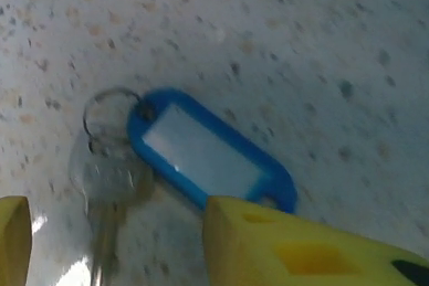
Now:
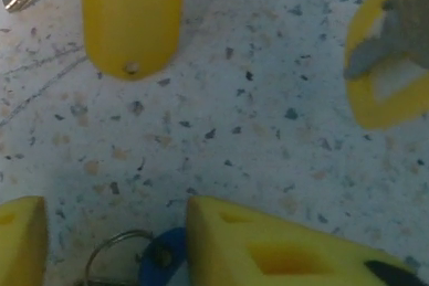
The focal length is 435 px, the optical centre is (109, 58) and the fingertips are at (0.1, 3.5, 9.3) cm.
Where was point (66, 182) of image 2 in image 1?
[76, 42]
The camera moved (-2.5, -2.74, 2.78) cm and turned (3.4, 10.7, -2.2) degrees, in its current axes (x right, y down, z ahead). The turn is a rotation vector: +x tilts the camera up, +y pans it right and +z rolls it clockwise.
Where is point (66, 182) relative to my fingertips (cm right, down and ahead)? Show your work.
Same point in image 1: (76, 42)
Lens distortion: small
Without the rotation = (76, 42) rotated by (-3.4, -10.7, 2.2) degrees = (-8, 65)
Shift in y = 65 - 182 = -117 px
Pixels from centre = 65 - 58 = 7 px
Depth = (focal length * move down - pixels from centre * move ahead) / shift = (435 * (-2.74) - 7 * 2.78) / (-117) = (-1191.9 - 19.46) / (-117) = -1211.36 / (-117) = 10.4 cm
Right of the camera = (x - centre x) * depth / focal length = (66 - 109) * 10.4 / 435 = -1.0 cm
Down from the camera = (y - centre y) * depth / focal length = (182 - 58) * 10.4 / 435 = 3.0 cm
From the fingertips = (right, down, depth) - fingertips = (-1.0, 3.0, 10.4) - (0.1, 3.5, 9.3) = (-1.1, -0.5, 1.1) cm
If I closed now, would that point be between the fingertips? maybe
